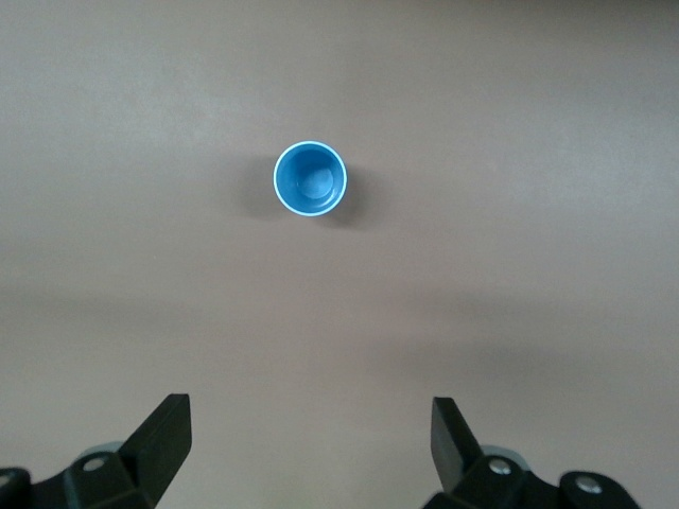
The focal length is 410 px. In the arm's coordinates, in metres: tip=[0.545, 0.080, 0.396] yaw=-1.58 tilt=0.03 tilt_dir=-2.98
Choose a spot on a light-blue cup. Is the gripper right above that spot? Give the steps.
Light-blue cup: at (310, 172)
Going straight down, the gripper lands at: (329, 258)
Offset right in the image ≈ -0.023 m
Offset up in the image ≈ 0.113 m
Image right, in the arm's axes = (cos(yaw), sin(yaw)) = (cos(-1.58), sin(-1.58)) = (-0.009, -1.000)
Image up, in the arm's axes = (-sin(yaw), cos(yaw)) = (1.000, -0.009)
Move = offset right * image right + offset up * image up = -0.023 * (-0.009, -1.000) + 0.113 * (1.000, -0.009) = (0.113, 0.022) m
New position = tip + move = (0.545, 0.080) + (0.113, 0.022) = (0.658, 0.102) m
Distance to move = sqrt(0.113^2 + 0.022^2) = 0.115 m
Lined up (within 0.02 m)? 0.115 >= 0.02, so no
